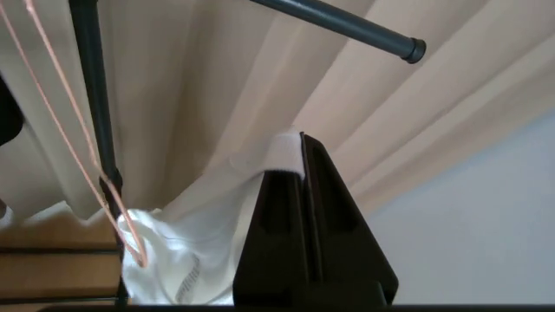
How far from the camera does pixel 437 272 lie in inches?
36.13

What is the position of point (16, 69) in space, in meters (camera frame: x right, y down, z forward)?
(-0.479, -0.159, 0.507)

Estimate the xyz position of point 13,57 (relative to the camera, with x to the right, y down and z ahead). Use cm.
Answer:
(-46.3, -17.3, 48.3)

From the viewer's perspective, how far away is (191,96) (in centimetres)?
62.2

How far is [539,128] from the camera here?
2.350 ft

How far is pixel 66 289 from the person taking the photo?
95.6 centimetres

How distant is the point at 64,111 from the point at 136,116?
0.477ft

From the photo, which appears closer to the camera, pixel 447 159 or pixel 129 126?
pixel 129 126

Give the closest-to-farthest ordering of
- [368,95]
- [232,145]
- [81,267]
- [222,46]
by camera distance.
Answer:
[222,46] → [368,95] → [232,145] → [81,267]

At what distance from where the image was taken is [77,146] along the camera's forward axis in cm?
73.1

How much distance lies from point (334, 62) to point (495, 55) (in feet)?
1.057

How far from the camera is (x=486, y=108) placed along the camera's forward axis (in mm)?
708

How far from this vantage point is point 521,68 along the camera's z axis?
23.27 inches

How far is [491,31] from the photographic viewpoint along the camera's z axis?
49.6 cm

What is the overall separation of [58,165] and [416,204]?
3.899ft

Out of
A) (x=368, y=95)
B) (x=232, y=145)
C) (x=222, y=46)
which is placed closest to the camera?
(x=222, y=46)

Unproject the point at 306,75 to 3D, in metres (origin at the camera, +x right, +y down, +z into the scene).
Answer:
(0.063, -0.167, 0.581)

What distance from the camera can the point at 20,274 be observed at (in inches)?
36.62

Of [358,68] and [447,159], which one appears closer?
[358,68]

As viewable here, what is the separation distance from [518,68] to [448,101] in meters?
0.141

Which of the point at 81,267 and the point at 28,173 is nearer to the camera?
the point at 28,173

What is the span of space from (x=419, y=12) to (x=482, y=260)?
742 mm

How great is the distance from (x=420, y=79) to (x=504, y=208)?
0.483m
